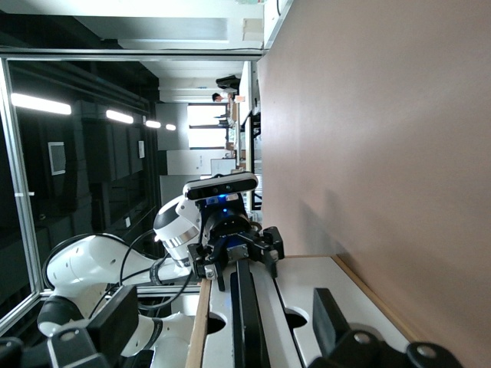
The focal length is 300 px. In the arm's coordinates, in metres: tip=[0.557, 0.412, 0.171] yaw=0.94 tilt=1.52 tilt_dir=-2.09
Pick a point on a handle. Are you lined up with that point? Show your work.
Handle: at (247, 307)
Spot straight below the gripper: right of the picture
Gap right in the picture: about -0.077 m
Gap up in the picture: about -0.065 m
Picture right, in the arm's axes = (cos(yaw), sin(yaw)) = (cos(0.94), sin(0.94)) = (0.590, 0.808)
Picture up, in the arm's axes = (-sin(yaw), cos(yaw)) = (-0.808, 0.590)
Move = gap right * picture right + gap up * picture up = -0.077 * (0.590, 0.808) + (-0.065) * (-0.808, 0.590) = (0.007, -0.101) m
Goal = tip + move = (0.557, 0.412) + (0.007, -0.101) = (0.564, 0.311) m
Length of the move = sqrt(0.007^2 + (-0.101)^2) = 0.101 m
Lined up (within 0.02 m)? 0.101 >= 0.02, so no
